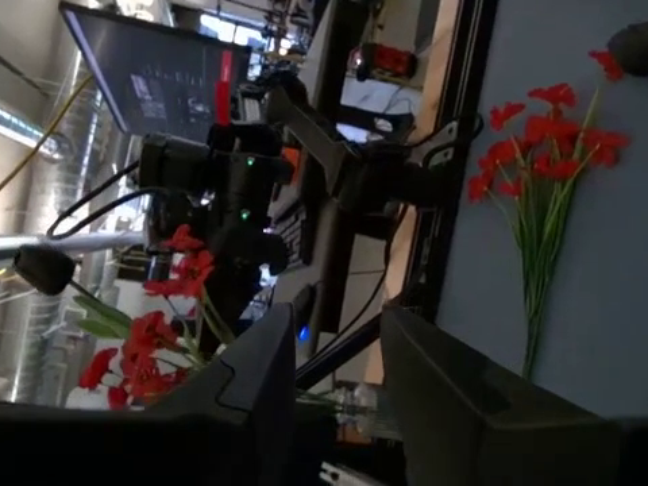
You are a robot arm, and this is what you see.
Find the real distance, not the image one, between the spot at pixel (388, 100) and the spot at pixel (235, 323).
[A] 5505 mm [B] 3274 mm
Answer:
[B]
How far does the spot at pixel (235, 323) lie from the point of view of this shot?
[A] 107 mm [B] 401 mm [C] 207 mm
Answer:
[B]
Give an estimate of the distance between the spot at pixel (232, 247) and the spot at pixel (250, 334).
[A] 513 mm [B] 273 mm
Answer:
[B]
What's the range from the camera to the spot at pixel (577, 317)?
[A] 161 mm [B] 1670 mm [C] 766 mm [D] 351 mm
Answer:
[D]
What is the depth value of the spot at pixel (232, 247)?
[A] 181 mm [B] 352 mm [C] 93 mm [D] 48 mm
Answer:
[B]
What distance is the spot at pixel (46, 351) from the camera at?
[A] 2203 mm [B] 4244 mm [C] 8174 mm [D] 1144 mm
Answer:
[B]
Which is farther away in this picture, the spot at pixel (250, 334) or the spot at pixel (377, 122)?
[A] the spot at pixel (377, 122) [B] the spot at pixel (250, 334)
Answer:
[A]
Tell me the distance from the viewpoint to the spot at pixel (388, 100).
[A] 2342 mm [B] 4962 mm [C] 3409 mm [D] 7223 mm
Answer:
[C]
